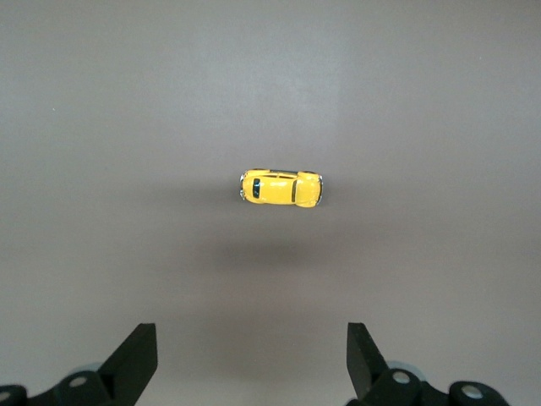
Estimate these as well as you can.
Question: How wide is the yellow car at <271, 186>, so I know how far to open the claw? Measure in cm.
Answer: 4.6 centimetres

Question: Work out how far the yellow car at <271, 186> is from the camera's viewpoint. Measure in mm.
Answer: 429 millimetres

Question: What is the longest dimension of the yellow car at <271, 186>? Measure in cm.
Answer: 11.1 centimetres

